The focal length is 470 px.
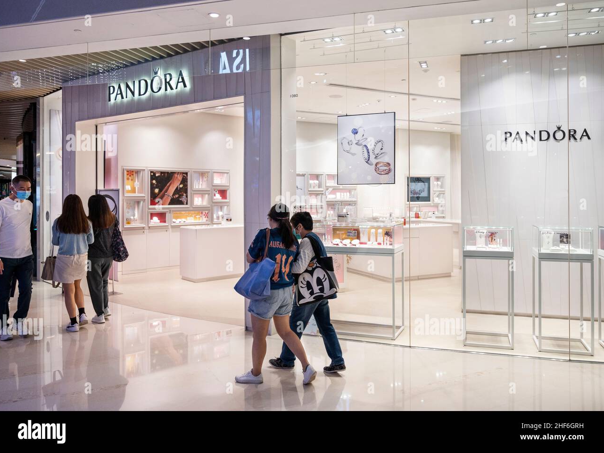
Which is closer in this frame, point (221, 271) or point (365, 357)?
point (365, 357)

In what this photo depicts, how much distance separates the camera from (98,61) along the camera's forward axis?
6.24 meters

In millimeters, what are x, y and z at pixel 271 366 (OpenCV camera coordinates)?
(-271, 1259, 4241)

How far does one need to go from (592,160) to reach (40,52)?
6.79 m

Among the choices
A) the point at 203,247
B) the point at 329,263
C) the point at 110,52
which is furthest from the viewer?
the point at 203,247

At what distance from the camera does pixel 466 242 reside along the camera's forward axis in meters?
5.08

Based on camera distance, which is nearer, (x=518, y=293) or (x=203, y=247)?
(x=518, y=293)

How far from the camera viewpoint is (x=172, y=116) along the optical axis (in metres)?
10.2

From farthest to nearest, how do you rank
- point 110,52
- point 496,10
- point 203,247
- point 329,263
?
point 203,247
point 110,52
point 496,10
point 329,263

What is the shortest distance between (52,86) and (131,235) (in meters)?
3.05

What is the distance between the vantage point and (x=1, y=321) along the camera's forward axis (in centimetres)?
520

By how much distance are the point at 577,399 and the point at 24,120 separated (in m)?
10.8

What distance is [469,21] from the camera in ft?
16.5

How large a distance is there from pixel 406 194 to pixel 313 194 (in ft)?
4.27

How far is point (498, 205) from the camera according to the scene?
5.58 m

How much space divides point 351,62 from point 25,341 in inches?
184

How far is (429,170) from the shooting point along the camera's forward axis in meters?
6.79

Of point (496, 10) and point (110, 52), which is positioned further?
point (110, 52)

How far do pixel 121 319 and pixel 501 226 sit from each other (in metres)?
4.71

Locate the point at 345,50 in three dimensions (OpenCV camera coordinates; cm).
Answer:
(51, -205, 551)

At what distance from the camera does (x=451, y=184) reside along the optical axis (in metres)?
6.31

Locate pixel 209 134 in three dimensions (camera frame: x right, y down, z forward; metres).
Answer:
(-2.11, -2.11, 10.76)

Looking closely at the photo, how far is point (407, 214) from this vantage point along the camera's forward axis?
5.96 m
